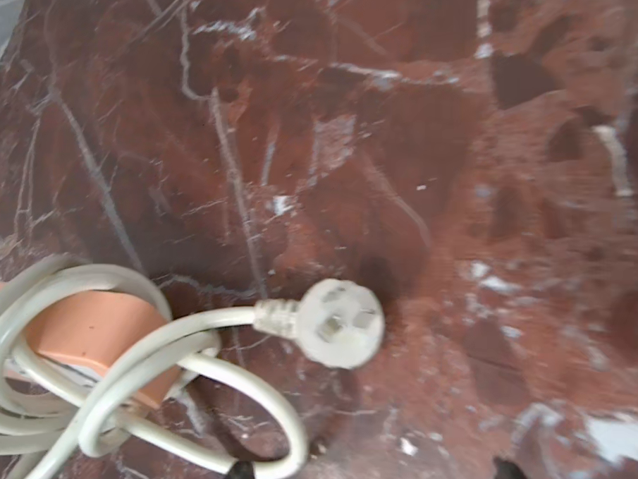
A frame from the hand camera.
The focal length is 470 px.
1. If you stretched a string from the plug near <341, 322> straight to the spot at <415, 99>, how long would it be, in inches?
Roughly 4.0 inches
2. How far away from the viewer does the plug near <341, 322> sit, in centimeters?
Roughly 19.1 centimeters
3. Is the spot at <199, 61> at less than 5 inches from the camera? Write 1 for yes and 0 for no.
0
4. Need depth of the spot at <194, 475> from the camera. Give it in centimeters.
Roughly 25.9 centimeters
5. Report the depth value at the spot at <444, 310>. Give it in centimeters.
Roughly 19.4 centimeters
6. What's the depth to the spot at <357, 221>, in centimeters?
Roughly 22.3 centimeters
